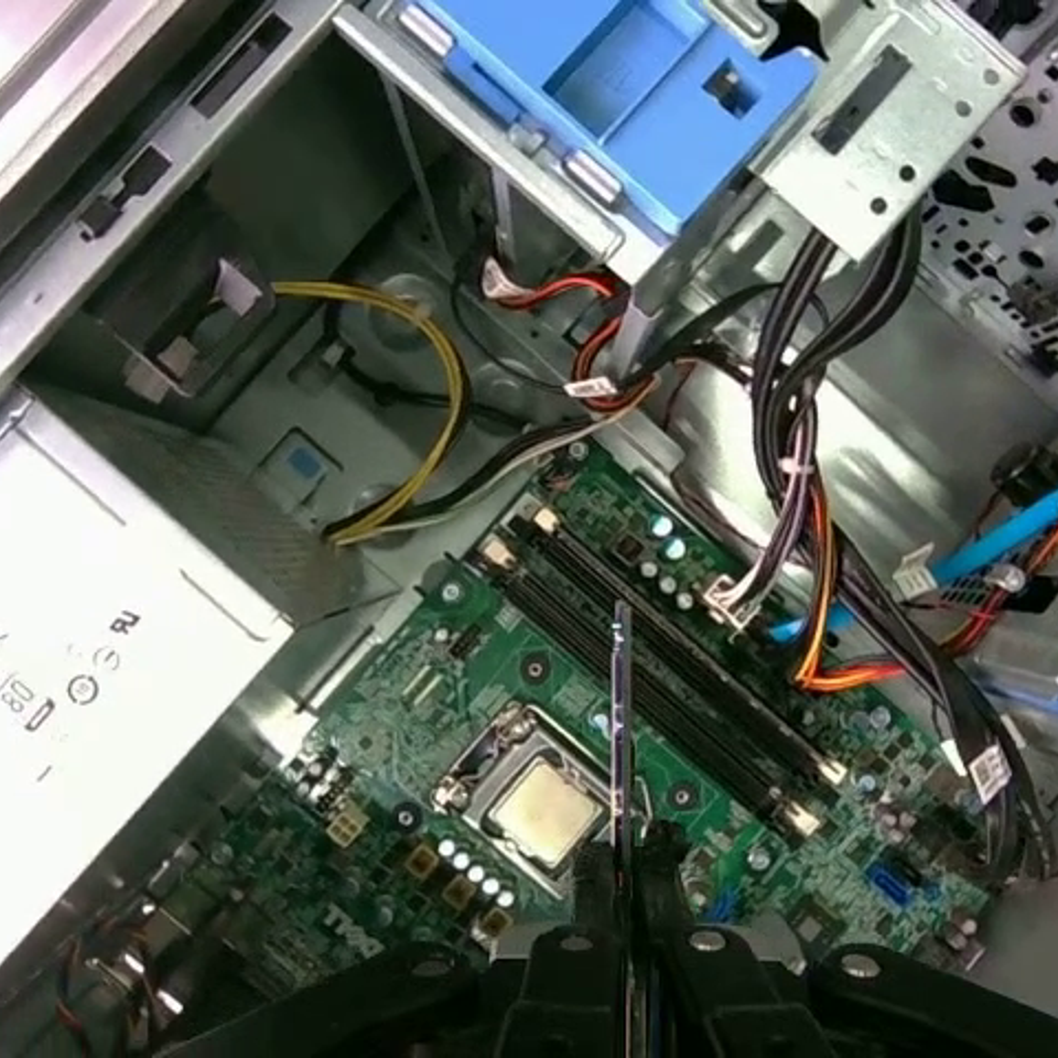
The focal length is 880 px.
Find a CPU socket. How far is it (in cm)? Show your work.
Pixel: (523, 783)
Edges: (495, 846), (573, 742)
Size in pixels = sqrt((573 - 495)^2 + (846 - 742)^2) = 130 px
Physical size: about 4.9 cm
Depth = focal length * physical size / size in pixels = 880 * 4.9 / 130 = 33.2 cm
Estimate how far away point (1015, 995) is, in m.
0.301
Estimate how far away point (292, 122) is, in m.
0.205
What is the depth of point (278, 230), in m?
0.252
